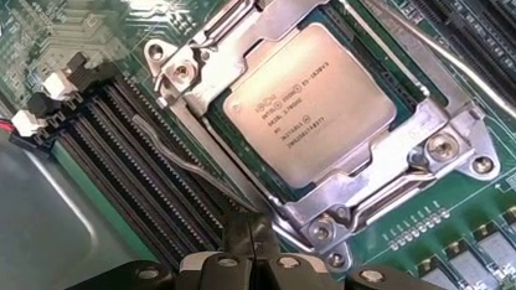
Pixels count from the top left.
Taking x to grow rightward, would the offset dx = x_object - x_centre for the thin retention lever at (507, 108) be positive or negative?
positive

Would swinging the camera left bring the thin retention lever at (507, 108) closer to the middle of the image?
no

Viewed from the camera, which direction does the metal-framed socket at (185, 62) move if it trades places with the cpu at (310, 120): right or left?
right

